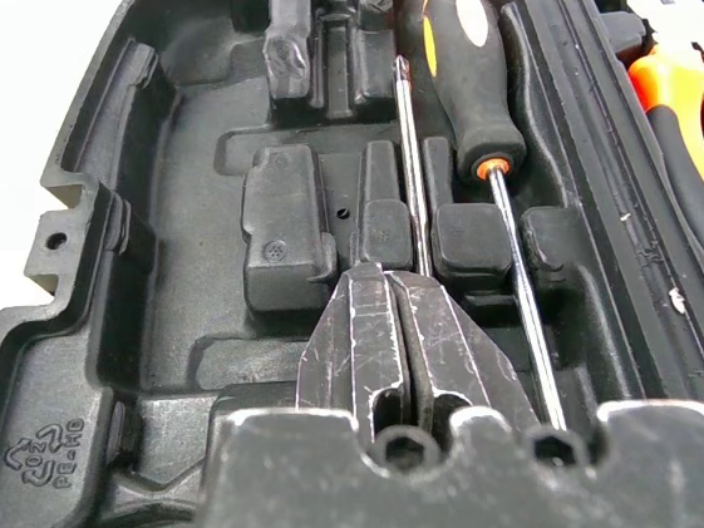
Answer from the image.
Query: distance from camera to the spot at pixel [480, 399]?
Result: Roughly 6.0cm.
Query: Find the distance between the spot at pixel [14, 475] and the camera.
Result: Roughly 10.0cm.
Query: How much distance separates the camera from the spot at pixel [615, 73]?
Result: Roughly 13.6cm.
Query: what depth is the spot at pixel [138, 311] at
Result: Roughly 13.1cm.
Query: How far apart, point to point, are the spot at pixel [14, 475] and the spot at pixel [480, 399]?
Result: Roughly 9.8cm.
